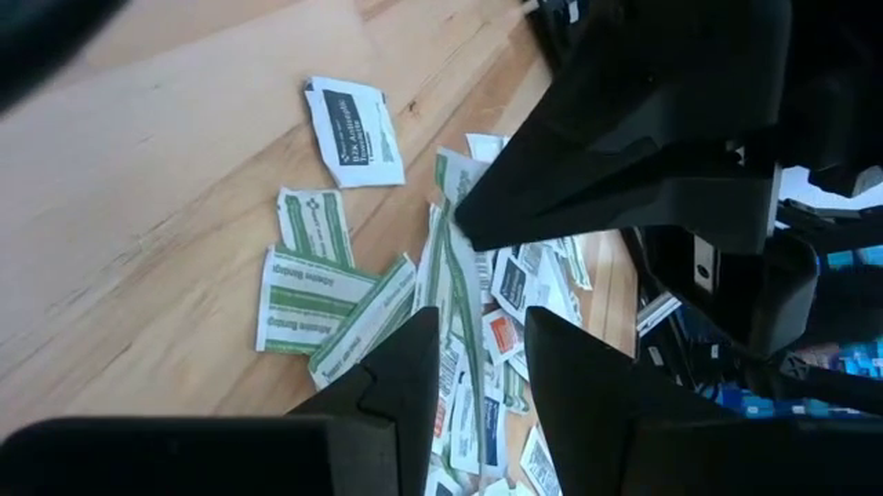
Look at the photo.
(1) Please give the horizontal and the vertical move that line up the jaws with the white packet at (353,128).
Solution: Left 0.055 meters and up 0.037 meters
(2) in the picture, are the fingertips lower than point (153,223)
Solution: Yes
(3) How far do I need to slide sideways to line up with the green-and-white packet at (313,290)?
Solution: Left 0.063 meters
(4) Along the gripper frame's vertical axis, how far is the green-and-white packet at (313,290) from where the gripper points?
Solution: Down 0.021 meters
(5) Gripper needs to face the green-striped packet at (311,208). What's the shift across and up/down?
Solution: Left 0.067 meters and up 0.008 meters
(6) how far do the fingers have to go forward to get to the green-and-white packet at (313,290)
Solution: 0.068 meters
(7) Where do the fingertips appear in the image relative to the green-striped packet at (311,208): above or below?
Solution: Below
